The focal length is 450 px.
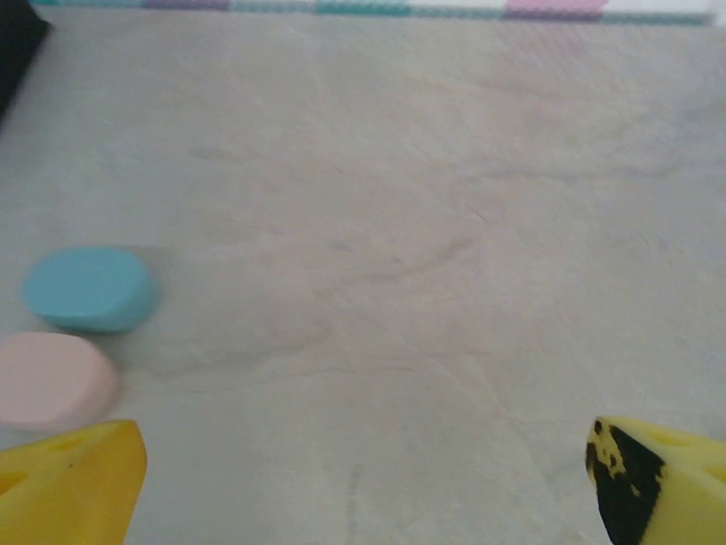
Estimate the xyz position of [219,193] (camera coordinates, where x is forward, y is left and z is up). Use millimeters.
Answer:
(281, 87, 51)

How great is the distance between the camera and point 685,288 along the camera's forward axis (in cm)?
24.0

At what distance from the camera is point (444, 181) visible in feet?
0.933

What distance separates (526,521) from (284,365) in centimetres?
12.6

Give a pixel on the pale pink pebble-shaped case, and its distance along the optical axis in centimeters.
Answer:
(51, 378), 19.1 centimeters

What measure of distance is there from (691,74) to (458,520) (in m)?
0.371

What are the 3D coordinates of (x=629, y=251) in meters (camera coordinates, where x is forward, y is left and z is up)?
(0.253, -0.155, 0.013)

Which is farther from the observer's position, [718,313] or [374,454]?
[718,313]

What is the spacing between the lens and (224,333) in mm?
229

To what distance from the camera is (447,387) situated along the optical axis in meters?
0.212

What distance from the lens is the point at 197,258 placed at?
254 millimetres

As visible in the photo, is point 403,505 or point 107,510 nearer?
point 107,510

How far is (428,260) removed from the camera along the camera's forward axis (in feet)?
0.826

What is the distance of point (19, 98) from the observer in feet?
1.105

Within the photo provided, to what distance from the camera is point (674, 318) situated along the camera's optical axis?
23.0 centimetres

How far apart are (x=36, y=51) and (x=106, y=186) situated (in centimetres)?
18.3

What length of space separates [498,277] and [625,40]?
27.5 centimetres

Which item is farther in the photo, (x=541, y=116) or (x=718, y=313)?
(x=541, y=116)
